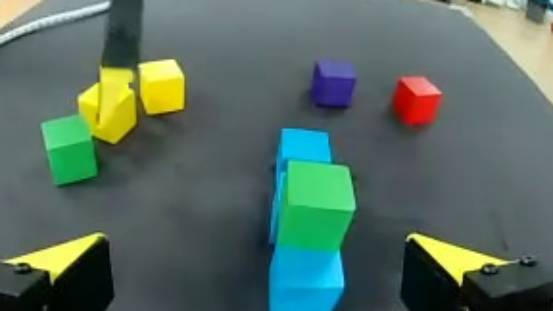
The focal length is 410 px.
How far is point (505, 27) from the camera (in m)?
3.398
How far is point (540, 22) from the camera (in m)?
3.868
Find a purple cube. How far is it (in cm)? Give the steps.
Pixel: (335, 81)
Edge pixels: (333, 60), (333, 108)
Apparent size = 108 - 60 = 48 px
Physical size ≈ 4.1 cm
Distance = focal length * physical size / apparent size = 410 * 4.1 / 48 = 35.0 cm
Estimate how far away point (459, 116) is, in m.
0.365
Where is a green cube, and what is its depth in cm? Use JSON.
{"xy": [315, 202], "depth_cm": 16.8}
